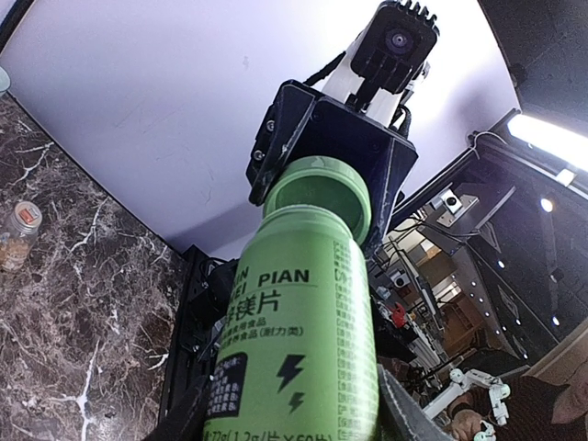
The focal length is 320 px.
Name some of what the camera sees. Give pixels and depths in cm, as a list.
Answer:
- cap (317, 188): 14.2 cm

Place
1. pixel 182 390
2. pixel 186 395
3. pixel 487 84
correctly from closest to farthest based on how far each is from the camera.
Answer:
1. pixel 186 395
2. pixel 182 390
3. pixel 487 84

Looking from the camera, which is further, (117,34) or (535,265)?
(535,265)

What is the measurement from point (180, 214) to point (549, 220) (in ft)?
13.627

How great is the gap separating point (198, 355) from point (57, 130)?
595 mm

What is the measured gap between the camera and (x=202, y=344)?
534mm

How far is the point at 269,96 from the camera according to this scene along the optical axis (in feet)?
2.038

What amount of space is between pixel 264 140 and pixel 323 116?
1.56 inches

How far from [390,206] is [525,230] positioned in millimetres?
4729

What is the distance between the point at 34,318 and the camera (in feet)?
0.980

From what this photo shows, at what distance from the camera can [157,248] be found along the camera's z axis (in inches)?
24.92

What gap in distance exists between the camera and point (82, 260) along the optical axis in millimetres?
433

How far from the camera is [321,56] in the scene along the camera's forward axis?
1.934ft

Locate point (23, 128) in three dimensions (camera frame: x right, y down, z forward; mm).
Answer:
(-524, -187, 457)

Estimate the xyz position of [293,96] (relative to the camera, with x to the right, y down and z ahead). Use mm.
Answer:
(4, -72, 170)

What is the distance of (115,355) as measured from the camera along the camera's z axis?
37.6 centimetres

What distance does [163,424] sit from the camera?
0.198ft

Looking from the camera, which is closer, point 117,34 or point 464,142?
point 117,34
